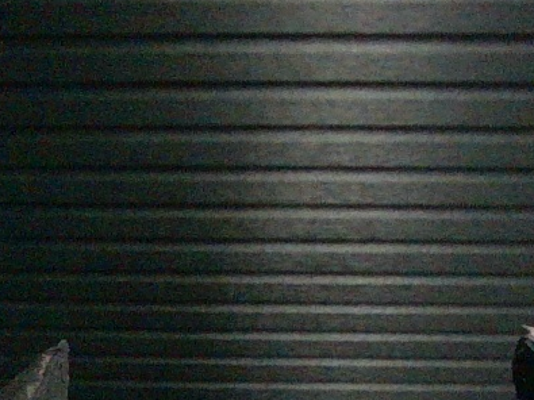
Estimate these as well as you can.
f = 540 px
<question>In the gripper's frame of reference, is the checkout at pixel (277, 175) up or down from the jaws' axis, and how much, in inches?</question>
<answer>2 in down</answer>
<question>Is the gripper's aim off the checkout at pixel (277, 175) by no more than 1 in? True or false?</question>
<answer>false</answer>
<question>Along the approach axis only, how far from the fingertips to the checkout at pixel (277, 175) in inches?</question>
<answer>8 in</answer>
